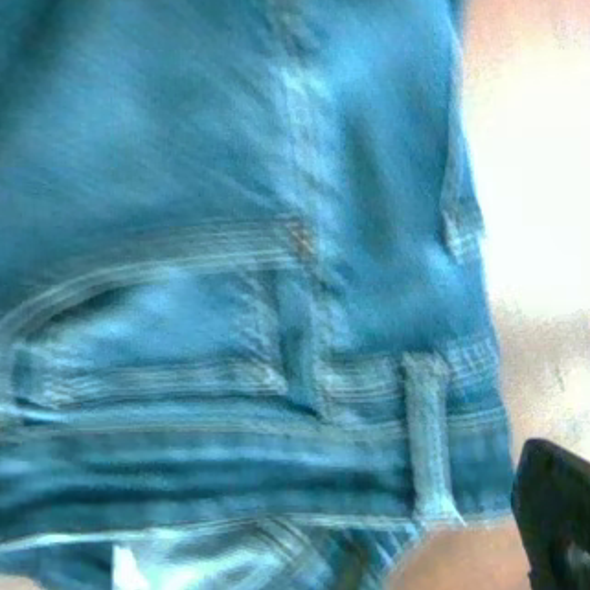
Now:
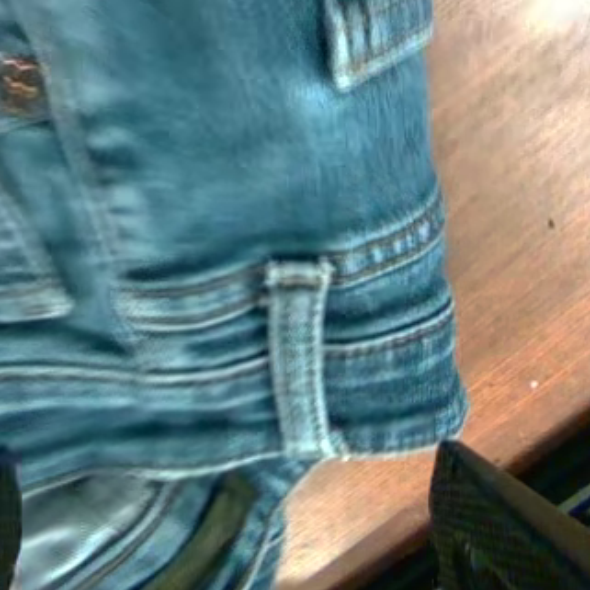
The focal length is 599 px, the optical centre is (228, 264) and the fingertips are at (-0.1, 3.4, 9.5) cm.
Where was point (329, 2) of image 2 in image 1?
[443, 211]
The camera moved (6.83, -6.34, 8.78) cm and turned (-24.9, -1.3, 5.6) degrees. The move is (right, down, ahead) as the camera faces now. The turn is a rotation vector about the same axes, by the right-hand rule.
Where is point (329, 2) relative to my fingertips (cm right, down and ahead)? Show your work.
In image 1: (443, 211)
Lens distortion: small
With the camera's turn undone = (443, 211) rotated by (24.9, 1.3, -5.6) degrees = (473, -110)
Shift in x = 473 − 329 = 144 px
Pixels from centre = 473 − 228 = 245 px
Depth = (focal length × move right − pixels from centre × move ahead) / shift = (599 × 6.83 − 245 × 8.78) / 144 = (4091.17 − 2151.1) / 144 = 1940.07 / 144 = 13.5 cm
Right of the camera = (x − centre x) × depth / focal length = (329 − 228) × 13.5 / 599 = 2.3 cm
Down from the camera = (y − centre y) × depth / focal length = (2 − 264) × 13.5 / 599 = -5.9 cm
From the fingertips = (right, down, depth) − fingertips = (2.3, -5.9, 13.5) − (-0.1, 3.4, 9.5) = (2.4, -9.3, 4.0) cm
Between the fingers? no
